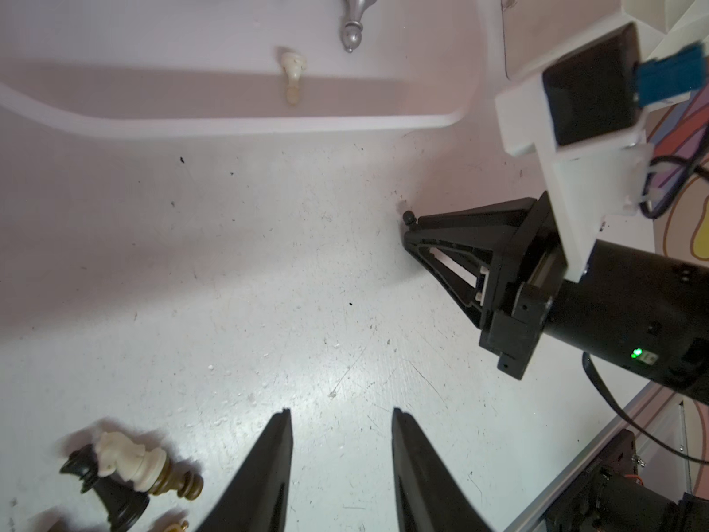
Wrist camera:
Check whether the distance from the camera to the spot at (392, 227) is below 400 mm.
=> Yes
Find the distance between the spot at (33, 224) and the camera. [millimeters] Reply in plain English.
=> Around 128 mm.
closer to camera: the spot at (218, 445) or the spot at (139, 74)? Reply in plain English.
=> The spot at (139, 74), it seems.
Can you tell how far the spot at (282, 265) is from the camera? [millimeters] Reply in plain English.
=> The camera is 187 mm from the spot at (282, 265).
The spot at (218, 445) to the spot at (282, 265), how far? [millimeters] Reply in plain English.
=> Looks like 105 mm.
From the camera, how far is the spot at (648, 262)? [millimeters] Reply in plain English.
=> About 154 mm from the camera.
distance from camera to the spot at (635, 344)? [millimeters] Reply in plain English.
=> Depth: 151 mm.
